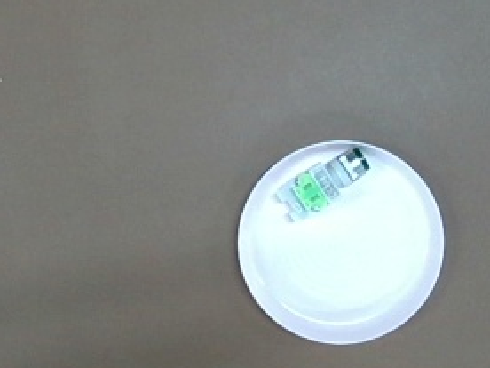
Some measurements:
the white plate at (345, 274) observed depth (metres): 0.635
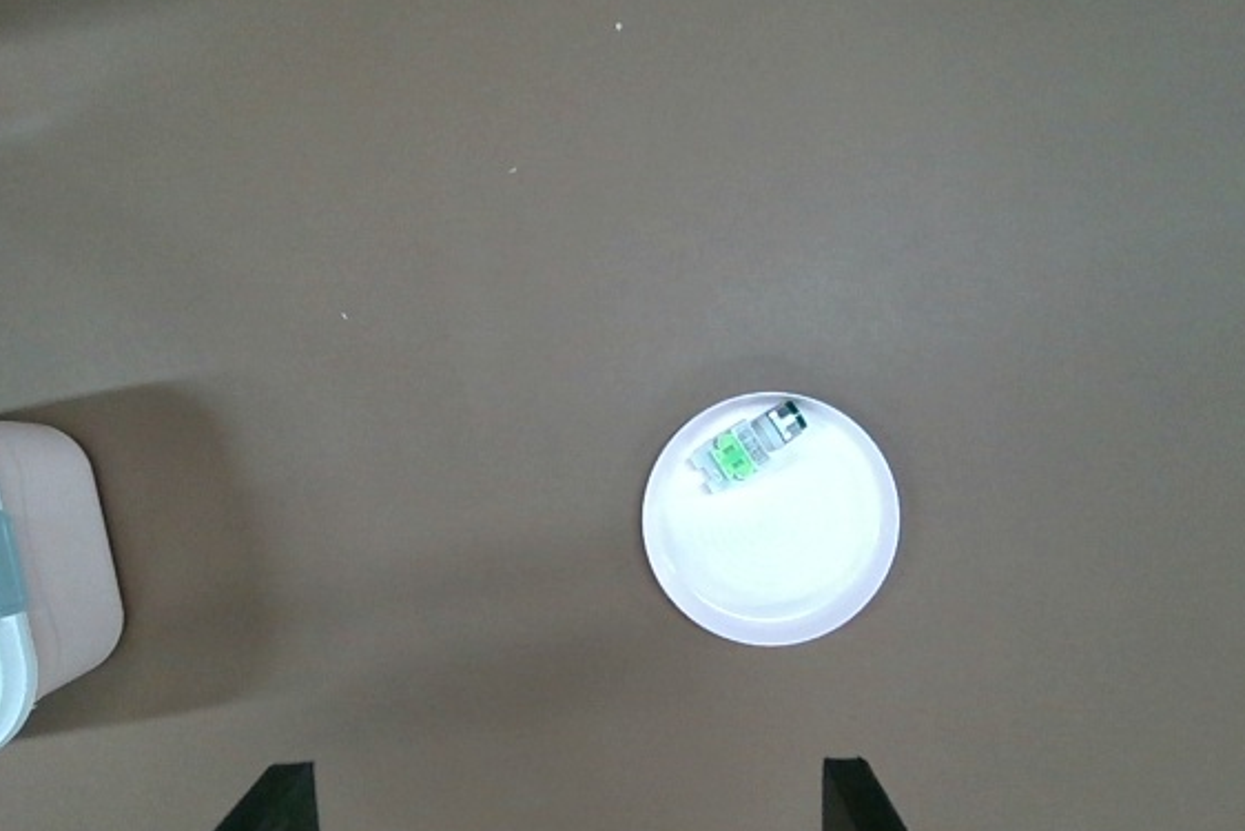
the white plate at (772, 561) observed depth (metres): 0.635
